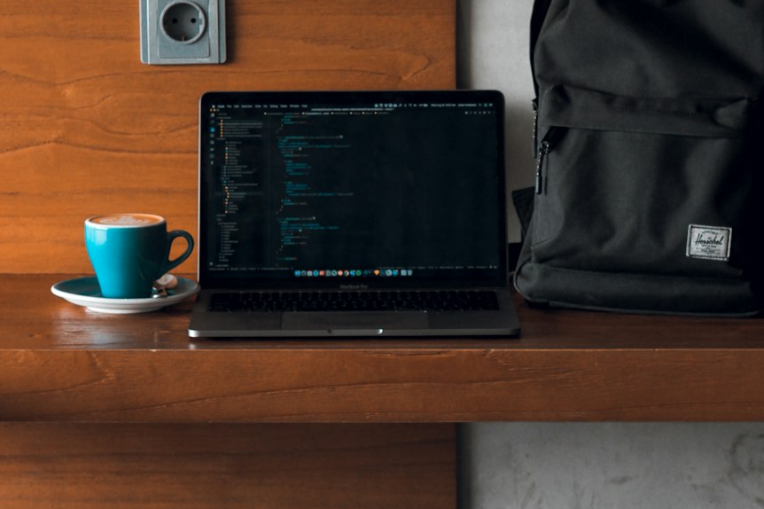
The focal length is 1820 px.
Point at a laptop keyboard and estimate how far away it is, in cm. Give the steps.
Position in the image: (358, 300)
Endpoints: (209, 305), (495, 300)
Size in the image = √((495 - 209)² + (305 - 300)²) = 286 px
Physical size ≈ 27.6 cm
Depth = focal length · physical size / size in the image = 1820 · 27.6 / 286 = 175.6 cm
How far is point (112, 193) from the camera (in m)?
1.956
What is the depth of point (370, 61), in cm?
194.7
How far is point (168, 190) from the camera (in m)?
1.954
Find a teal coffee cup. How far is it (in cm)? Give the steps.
Position in the image: (132, 252)
Endpoints: (89, 259), (193, 244)
Size in the image = √((193 - 89)² + (259 - 244)²) = 105 px
Physical size ≈ 10.2 cm
Depth = focal length · physical size / size in the image = 1820 · 10.2 / 105 = 176.8 cm
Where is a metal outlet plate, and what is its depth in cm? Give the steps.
Position in the image: (183, 20)
Endpoints: (138, 2), (223, 39)
Size in the image = √((223 - 138)² + (39 - 2)²) = 93 px
Physical size ≈ 9.9 cm
Depth = focal length · physical size / size in the image = 1820 · 9.9 / 93 = 193.7 cm
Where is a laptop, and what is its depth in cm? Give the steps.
Position in the image: (351, 214)
Endpoints: (199, 214), (505, 216)
Size in the image = √((505 - 199)² + (216 - 214)²) = 306 px
Physical size ≈ 31.0 cm
Depth = focal length · physical size / size in the image = 1820 · 31.0 / 306 = 184.4 cm
